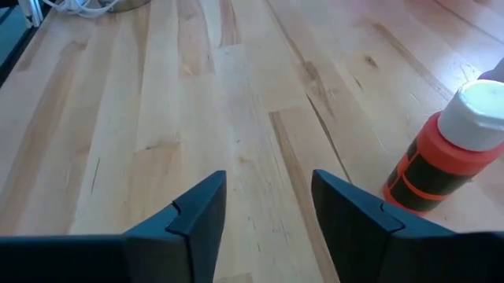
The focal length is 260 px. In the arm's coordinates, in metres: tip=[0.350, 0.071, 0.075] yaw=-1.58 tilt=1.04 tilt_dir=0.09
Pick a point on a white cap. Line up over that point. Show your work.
White cap: pixel (471, 118)
Spot straight below the gripper: (286, 244)
Error right in the image ≈ 0.086 m
Error up in the image ≈ 0.022 m
Image right, in the arm's axes = (cos(yaw), sin(yaw)) = (cos(-1.58), sin(-1.58)) = (-0.009, -1.000)
Image up, in the arm's axes = (-sin(yaw), cos(yaw)) = (1.000, -0.009)
Move = error right × image right + error up × image up = 0.086 × (-0.009, -1.000) + 0.022 × (1.000, -0.009) = (0.021, -0.086) m
Goal = tip + move = (0.350, 0.071) + (0.021, -0.086) = (0.371, -0.015) m
Distance to move = √(0.021² + (-0.086)²) = 0.089 m
Already lined up (within 0.02 m)? 0.089 ≥ 0.02, so no
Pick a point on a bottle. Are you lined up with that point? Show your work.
Bottle: pixel (457, 145)
Spot straight below the gripper: (286, 244)
Error right in the image ≈ 0.087 m
Error up in the image ≈ 0.020 m
Image right, in the arm's axes = (cos(yaw), sin(yaw)) = (cos(-1.58), sin(-1.58)) = (-0.009, -1.000)
Image up, in the arm's axes = (-sin(yaw), cos(yaw)) = (1.000, -0.009)
Move = error right × image right + error up × image up = 0.087 × (-0.009, -1.000) + 0.020 × (1.000, -0.009) = (0.019, -0.087) m
Goal = tip + move = (0.350, 0.071) + (0.019, -0.087) = (0.369, -0.016) m
Distance to move = √(0.019² + (-0.087)²) = 0.089 m
Lined up (within 0.02 m)? 0.089 ≥ 0.02, so no
